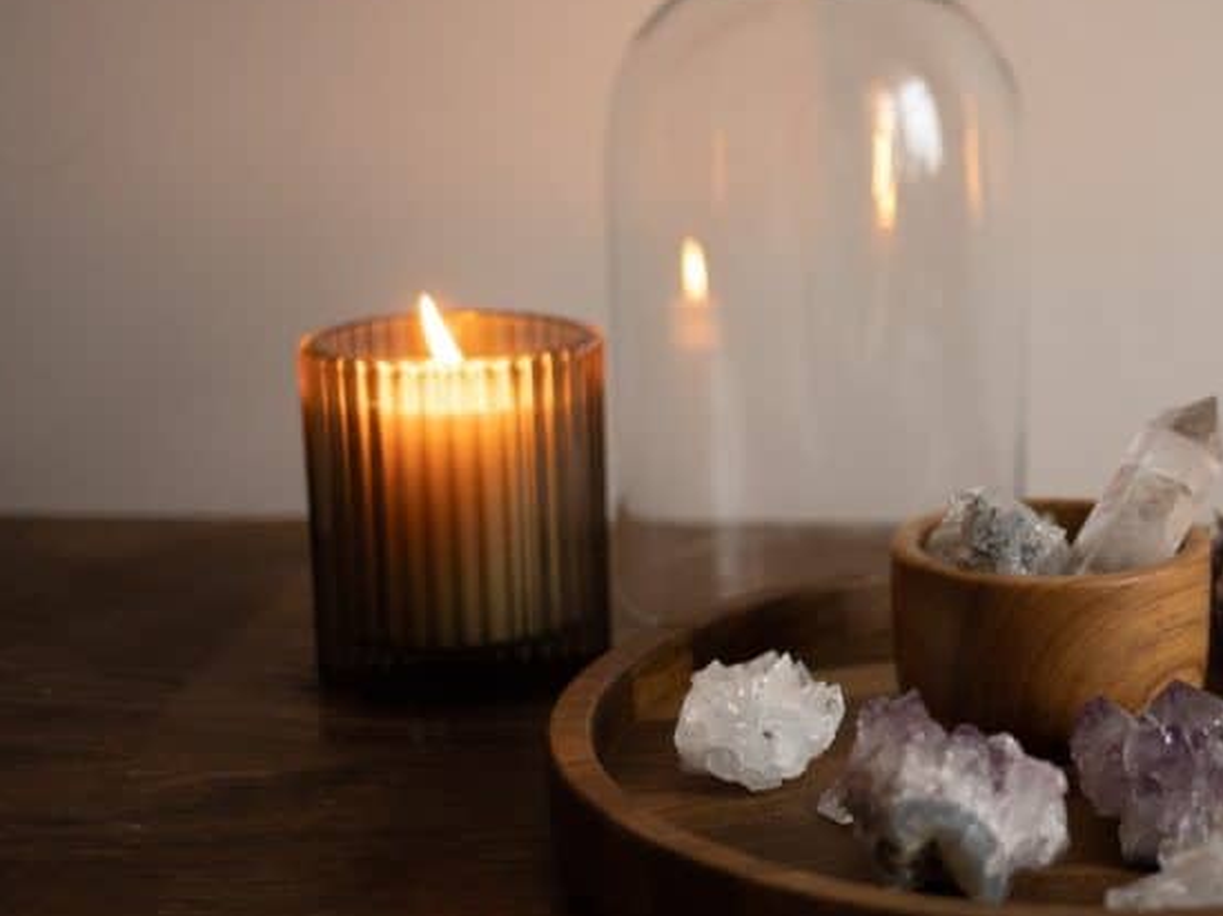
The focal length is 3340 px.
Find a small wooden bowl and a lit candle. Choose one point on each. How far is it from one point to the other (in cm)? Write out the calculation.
Small wooden bowl: pixel (1045, 634), depth: about 80.4 cm
Lit candle: pixel (453, 491), depth: about 90.7 cm
Offset across the image: about 16.4 cm
Depth offset = 90.7 - 80.4 = 10.3 cm
Distance = sqrt(offset across the image^2 + depth offset^2) = sqrt(16.4^2 + 10.3^2) = 19.4 cm
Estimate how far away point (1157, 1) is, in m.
1.144
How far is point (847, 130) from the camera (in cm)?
104.8
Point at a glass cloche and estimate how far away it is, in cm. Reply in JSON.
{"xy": [807, 261], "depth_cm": 106.2}
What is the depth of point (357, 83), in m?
1.157
